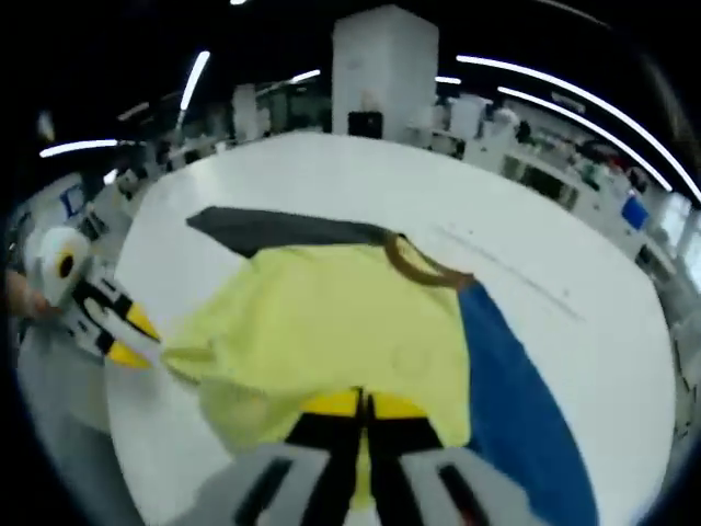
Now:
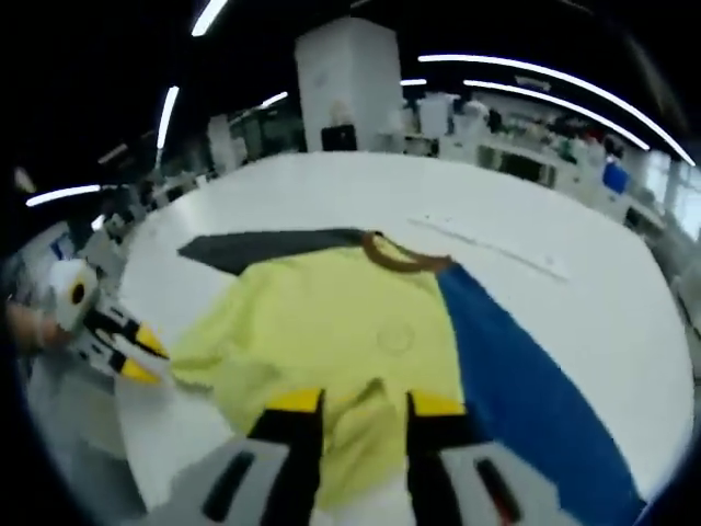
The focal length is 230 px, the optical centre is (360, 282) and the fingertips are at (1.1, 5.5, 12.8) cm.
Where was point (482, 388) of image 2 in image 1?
[488, 421]
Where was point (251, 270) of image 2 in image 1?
[263, 255]
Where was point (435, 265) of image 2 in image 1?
[457, 282]
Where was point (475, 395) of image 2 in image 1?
[480, 427]
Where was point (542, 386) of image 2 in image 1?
[541, 424]
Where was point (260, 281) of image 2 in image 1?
[271, 269]
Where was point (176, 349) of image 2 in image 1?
[170, 332]
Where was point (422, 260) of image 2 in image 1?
[446, 274]
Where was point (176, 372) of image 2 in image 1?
[168, 358]
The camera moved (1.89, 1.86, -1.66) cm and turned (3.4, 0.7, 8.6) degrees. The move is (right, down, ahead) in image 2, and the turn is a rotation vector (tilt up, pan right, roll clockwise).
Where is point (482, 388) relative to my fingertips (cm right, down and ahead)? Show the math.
In image 1: (488, 421)
Lens distortion: too large to triangulate
Depth by eye ≈ 15.6 cm
Right of the camera ≈ 10.1 cm
Down from the camera ≈ 8.8 cm
Offset = (right, down, depth) - fingertips = (10.1, 8.8, 15.6) - (1.1, 5.5, 12.8) = (9.0, 3.3, 2.8) cm
Would closing now pinch that exact spot? no
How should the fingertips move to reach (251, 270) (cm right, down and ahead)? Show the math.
In image 1: (263, 255)
Lens distortion: small
Corrected for the turn = (263, 255) rotated by (-3.4, -0.7, -8.6) degrees = (258, 284)
Disparity in y = 284 - 270 = 14 px
Pixels from centre = 284 - 282 = 2 px
Depth = (focal length · move down - pixels from centre · move ahead) / disparity = (230 · 1.86 - 2 · (-1.66)) / 14 = (427.8 - (-3.32)) / 14 = 431.12 / 14 = 30.8 cm
Right of the camera ≈ -15.8 cm
Down from the camera ≈ -1.8 cm
Offset = (right, down, depth) - fingertips = (-15.8, -1.8, 30.8) - (1.1, 5.5, 12.8) = (-16.9, -7.3, 18.0) cm
Would closing now pinch that exact spot? no
